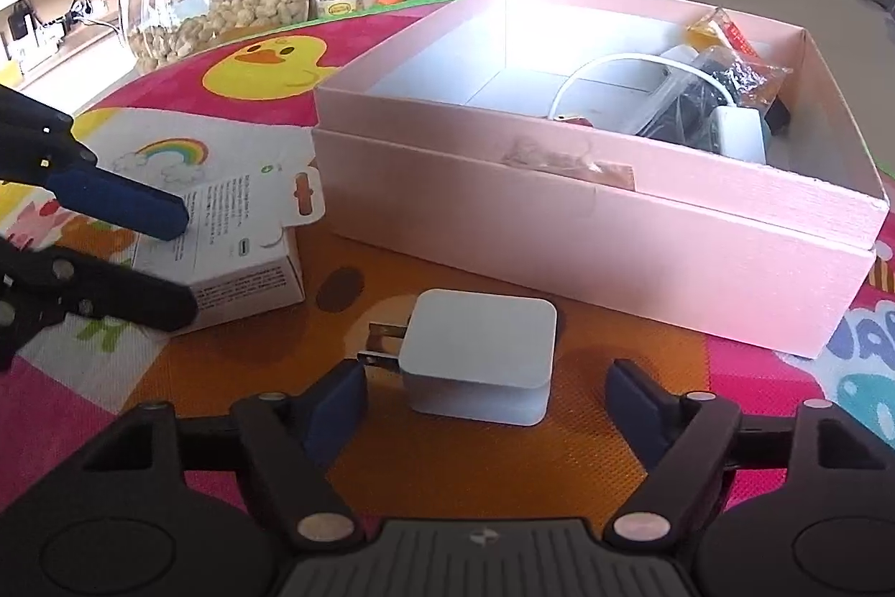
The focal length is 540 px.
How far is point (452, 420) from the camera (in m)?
0.155
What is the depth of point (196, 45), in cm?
55.9
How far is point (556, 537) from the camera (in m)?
0.054
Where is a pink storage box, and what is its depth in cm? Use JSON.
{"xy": [750, 252], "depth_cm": 14.9}
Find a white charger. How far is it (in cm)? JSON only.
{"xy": [474, 356], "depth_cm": 14.4}
